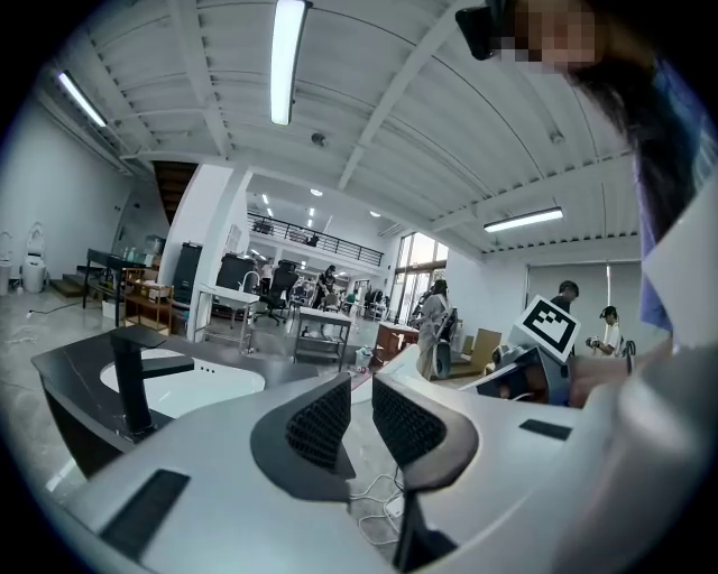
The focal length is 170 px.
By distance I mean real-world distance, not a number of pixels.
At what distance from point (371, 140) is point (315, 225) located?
3.974 m

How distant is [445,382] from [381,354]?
118.5cm

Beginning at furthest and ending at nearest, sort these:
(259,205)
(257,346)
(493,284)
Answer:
(259,205) > (493,284) > (257,346)

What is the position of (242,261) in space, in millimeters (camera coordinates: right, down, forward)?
(-1876, -447, 2342)

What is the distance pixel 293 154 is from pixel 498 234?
12.945 ft

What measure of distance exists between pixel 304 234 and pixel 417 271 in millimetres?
3876

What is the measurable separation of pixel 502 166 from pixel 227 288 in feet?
12.771

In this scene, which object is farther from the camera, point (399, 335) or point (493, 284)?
point (493, 284)

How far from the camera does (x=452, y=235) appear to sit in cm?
336.2

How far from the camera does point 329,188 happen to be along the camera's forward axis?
240.8cm

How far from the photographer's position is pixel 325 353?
2453 millimetres

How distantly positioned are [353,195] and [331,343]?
240.2cm

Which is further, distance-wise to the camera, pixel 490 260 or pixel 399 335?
pixel 490 260

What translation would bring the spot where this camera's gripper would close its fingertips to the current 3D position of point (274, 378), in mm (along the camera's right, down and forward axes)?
(-297, 238, 377)

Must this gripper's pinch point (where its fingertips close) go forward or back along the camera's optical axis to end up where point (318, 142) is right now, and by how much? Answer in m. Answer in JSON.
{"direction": "forward", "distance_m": 1.300}

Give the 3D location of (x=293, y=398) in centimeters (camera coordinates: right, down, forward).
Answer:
(-3.6, 5.6, 7.6)

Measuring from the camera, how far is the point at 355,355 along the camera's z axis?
2730 millimetres

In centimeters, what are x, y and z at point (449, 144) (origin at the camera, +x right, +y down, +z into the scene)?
(95.1, -159.7, 139.1)

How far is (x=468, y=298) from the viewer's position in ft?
13.478

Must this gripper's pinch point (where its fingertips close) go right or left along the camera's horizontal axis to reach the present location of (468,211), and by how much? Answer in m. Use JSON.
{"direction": "right", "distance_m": 1.695}

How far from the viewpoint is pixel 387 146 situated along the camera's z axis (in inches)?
65.56

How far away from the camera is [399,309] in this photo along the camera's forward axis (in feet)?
17.552

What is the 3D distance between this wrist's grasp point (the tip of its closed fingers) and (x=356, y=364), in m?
2.761

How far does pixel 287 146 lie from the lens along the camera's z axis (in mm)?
1842

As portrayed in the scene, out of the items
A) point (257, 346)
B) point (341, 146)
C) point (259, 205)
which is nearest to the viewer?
point (341, 146)

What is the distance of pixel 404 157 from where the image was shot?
70.21 inches

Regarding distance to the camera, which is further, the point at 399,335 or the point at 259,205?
the point at 259,205
